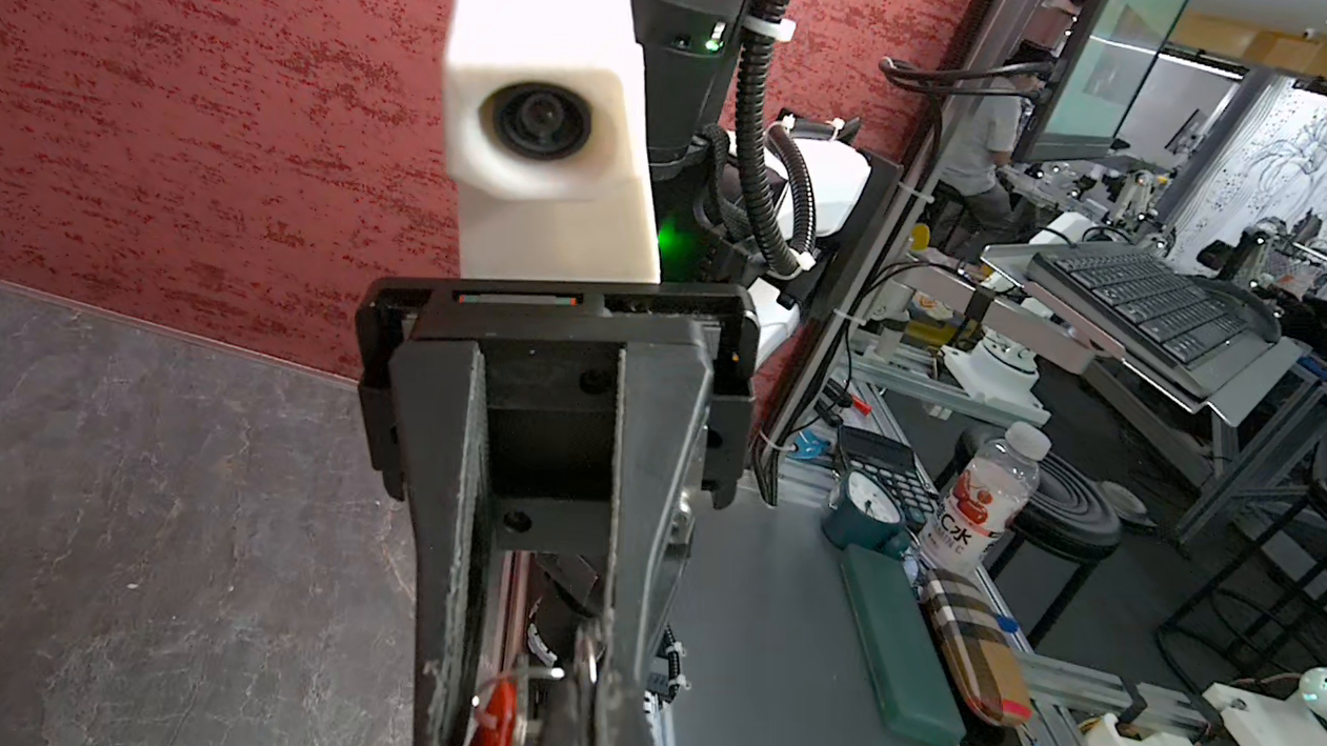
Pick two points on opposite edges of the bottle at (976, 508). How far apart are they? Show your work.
Actual size ≈ 17.5 cm
Opposite edges: (938, 563), (1035, 427)
Size in pixels = √((1035 − 938)² + (563 − 427)²) = 167 px
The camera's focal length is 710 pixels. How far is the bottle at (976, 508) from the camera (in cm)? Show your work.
Distance from the camera = focal length × actual size / size in pixels = 710 × 17.5 / 167 = 74.4 cm
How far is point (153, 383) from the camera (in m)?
0.678
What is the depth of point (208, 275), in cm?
79.3
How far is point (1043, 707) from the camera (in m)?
0.720
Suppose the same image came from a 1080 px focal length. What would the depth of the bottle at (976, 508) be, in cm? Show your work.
Distance from the camera = focal length × actual size / size in pixels = 1080 × 17.5 / 167 = 113.2 cm
